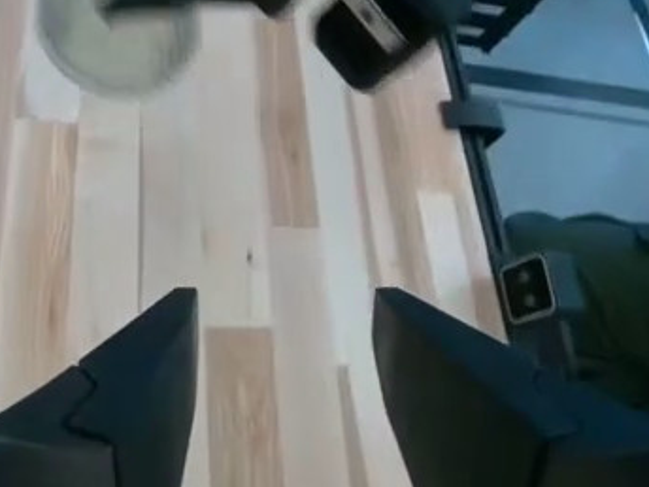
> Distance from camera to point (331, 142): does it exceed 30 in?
no
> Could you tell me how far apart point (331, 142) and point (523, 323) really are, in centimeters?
20.1 cm
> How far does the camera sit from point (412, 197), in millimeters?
511 mm
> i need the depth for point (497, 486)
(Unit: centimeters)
7.2 cm
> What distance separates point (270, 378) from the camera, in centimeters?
41.0 cm
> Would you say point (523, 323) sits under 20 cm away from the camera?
no
